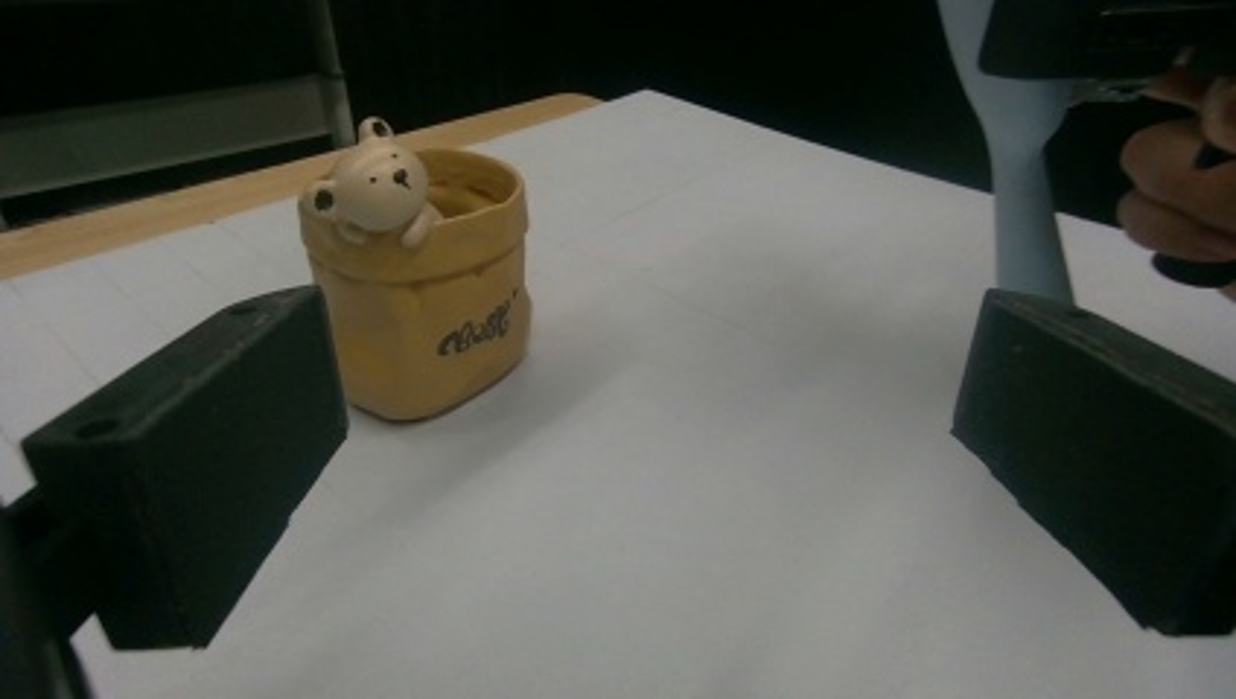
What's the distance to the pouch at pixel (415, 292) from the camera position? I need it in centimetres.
About 20.6 centimetres.
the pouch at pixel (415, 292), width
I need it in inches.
About 2.9 inches.
